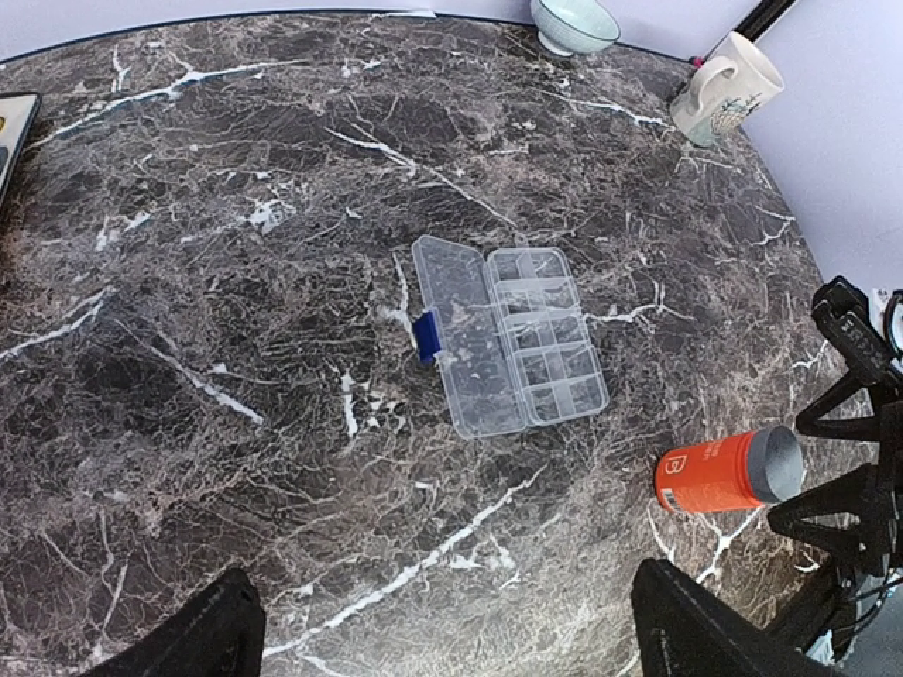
claw tip to the grey cap distance:
264 mm
